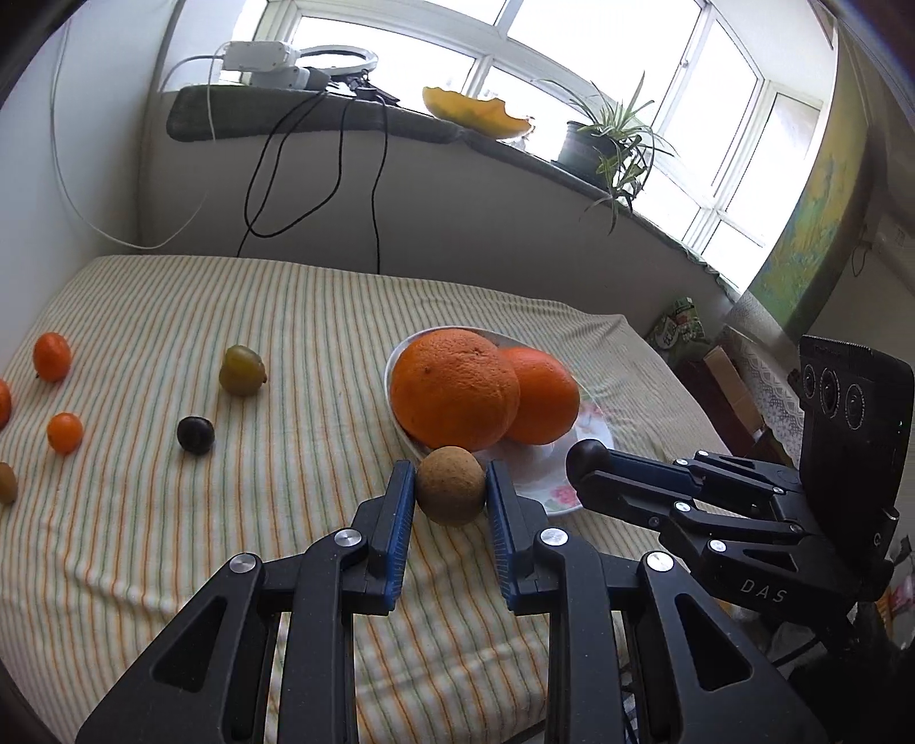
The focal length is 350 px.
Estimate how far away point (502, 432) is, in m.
0.188
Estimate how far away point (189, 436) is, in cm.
15.5
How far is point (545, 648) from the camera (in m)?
0.145
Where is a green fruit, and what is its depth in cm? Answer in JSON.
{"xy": [243, 373], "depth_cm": 19.5}
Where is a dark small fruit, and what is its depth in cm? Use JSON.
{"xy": [195, 432], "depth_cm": 15.7}
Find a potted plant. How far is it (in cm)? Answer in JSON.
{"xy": [611, 151], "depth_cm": 45.8}
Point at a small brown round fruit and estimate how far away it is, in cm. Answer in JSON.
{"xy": [449, 476], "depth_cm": 11.0}
